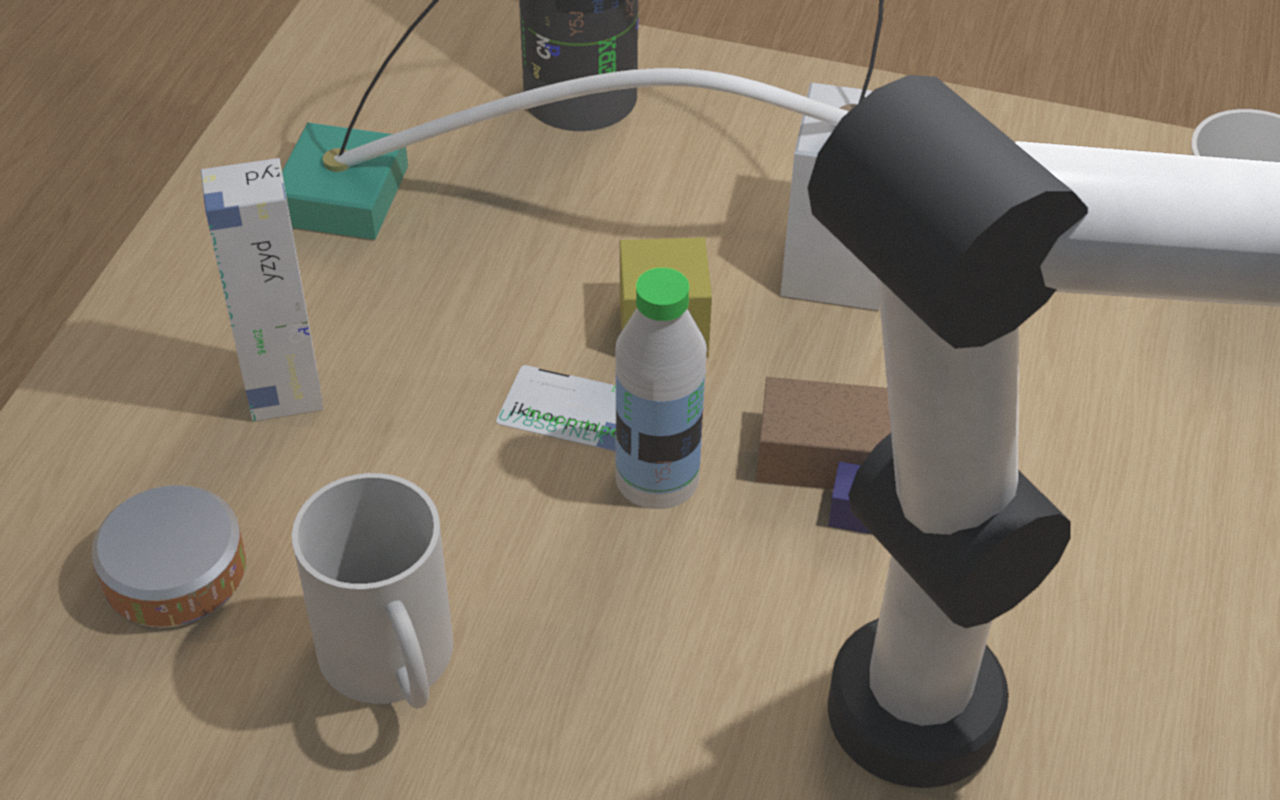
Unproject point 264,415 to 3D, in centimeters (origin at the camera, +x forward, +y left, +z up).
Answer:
(114.9, 24.1, -1.0)

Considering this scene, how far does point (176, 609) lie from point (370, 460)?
163 millimetres

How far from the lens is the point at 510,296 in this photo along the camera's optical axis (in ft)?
4.040

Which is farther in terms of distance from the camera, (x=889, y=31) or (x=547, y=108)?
(x=889, y=31)

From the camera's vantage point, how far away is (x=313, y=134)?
1296mm

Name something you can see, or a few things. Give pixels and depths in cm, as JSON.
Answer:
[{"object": "can", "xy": [169, 555], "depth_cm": 103.5}]

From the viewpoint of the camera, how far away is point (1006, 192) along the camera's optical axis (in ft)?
2.124

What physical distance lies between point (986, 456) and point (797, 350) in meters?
0.419

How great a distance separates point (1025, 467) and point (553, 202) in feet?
1.295

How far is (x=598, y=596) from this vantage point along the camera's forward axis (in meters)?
1.061

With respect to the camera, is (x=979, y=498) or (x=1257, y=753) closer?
(x=979, y=498)

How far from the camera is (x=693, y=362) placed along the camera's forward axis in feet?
3.360

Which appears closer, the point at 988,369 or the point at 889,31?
the point at 988,369

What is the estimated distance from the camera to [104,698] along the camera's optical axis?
101.0cm

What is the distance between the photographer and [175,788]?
97.2 centimetres

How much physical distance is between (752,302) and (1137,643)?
1.155ft

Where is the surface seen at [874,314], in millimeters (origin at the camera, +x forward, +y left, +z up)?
(1223, -160, 58)

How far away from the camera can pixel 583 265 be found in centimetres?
125.3
